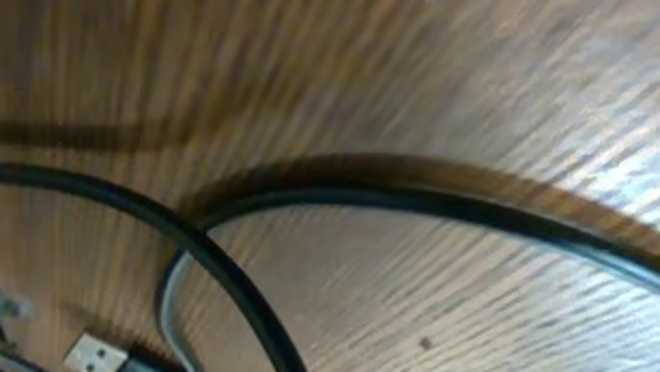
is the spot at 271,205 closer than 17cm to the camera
yes
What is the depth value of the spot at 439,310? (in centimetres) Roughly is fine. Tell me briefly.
The spot at 439,310 is at a depth of 11cm.
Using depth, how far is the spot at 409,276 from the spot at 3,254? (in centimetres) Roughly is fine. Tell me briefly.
Going straight from the spot at 409,276 to the spot at 3,254 covers 10cm.
